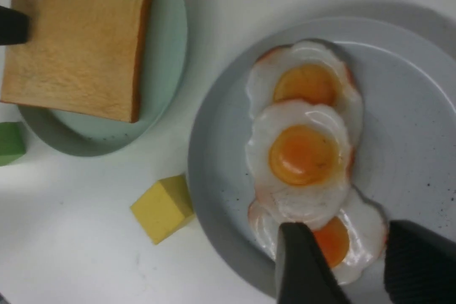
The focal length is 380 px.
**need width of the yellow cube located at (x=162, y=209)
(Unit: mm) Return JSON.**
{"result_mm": 43}

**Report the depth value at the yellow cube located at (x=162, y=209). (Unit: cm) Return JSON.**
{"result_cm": 27.7}

